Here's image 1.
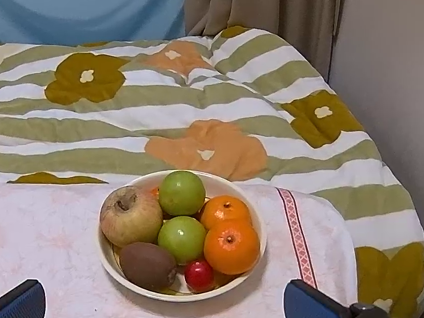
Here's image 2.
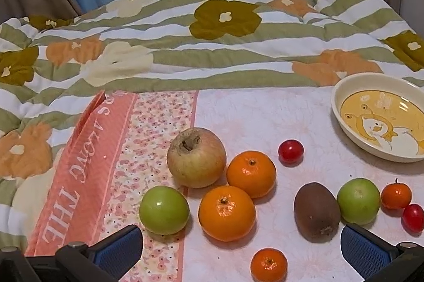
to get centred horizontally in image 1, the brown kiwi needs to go right.
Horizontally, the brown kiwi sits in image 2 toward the right.
